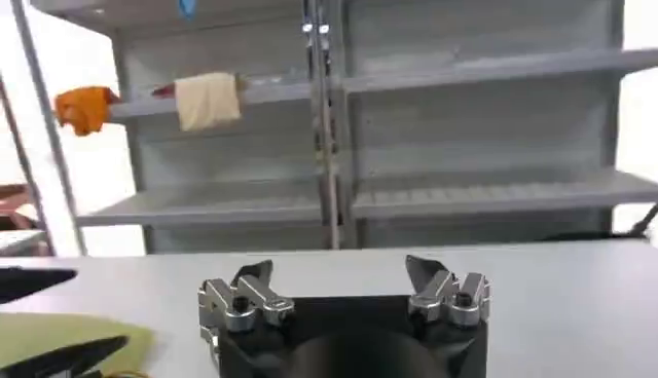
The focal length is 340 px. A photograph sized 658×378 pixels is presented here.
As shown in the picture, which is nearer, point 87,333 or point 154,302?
point 87,333

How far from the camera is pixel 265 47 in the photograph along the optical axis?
4.396ft

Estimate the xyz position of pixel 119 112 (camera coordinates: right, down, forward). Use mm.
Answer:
(-688, -268, 1089)

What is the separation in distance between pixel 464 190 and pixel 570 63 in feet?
1.413

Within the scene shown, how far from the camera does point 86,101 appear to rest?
1.067m

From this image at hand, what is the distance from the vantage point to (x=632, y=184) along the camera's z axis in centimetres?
96.0

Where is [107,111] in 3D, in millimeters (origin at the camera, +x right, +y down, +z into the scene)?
(-726, -271, 1086)

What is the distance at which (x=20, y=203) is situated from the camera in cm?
161.1

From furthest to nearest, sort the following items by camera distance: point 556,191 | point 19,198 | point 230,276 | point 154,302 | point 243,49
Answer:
point 19,198
point 243,49
point 556,191
point 230,276
point 154,302

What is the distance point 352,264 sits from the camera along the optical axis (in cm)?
52.2

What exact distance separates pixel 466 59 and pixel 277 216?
87.6 cm

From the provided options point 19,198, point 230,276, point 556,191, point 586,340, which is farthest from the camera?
point 19,198

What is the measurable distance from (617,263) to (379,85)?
2.175 ft

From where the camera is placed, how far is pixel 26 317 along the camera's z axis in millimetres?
453

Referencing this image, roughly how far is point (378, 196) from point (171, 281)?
707 mm

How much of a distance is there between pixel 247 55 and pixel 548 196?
117.3 cm

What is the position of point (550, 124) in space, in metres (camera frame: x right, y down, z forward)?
(0.785, -0.256, 1.220)

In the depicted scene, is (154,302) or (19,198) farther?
(19,198)

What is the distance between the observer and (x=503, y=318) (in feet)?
1.214

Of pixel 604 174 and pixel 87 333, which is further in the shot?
pixel 604 174

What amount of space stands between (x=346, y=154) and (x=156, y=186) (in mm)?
979

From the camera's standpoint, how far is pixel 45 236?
853mm

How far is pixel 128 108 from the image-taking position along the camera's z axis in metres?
1.078
